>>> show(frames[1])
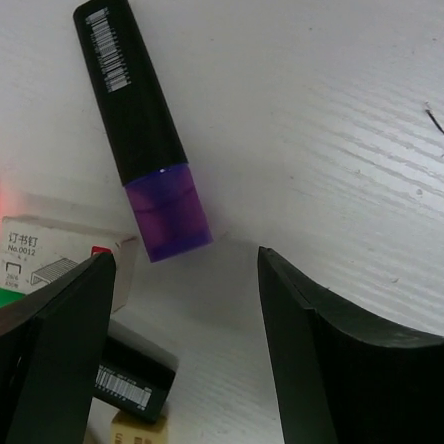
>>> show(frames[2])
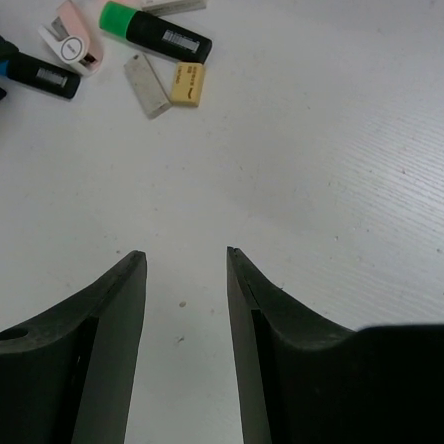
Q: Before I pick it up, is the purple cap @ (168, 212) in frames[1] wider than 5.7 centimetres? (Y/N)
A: N.
